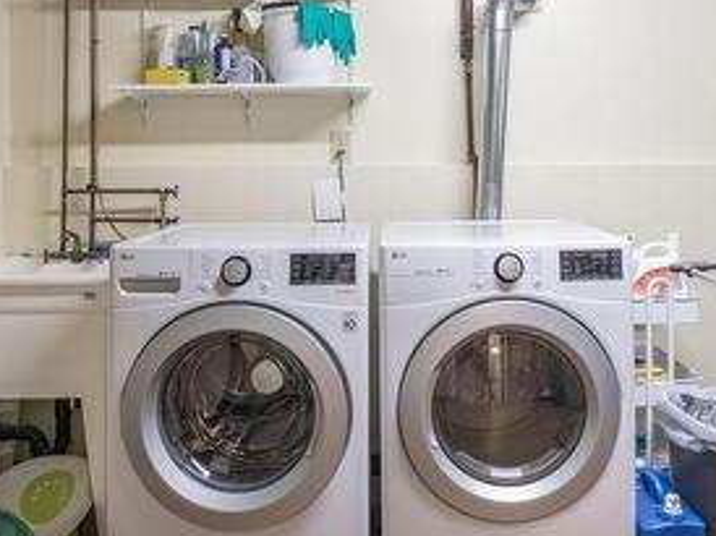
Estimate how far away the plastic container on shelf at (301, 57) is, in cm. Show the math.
Endpoints: (295, 4), (295, 84)
Real size ~ 29.9 cm
Size in pixels = 84 - 4 = 80 px
Focal length ~ 680 px
Distance from the camera = focal length * real size / size in pixels = 680 * 29.9 / 80 = 254.2 cm
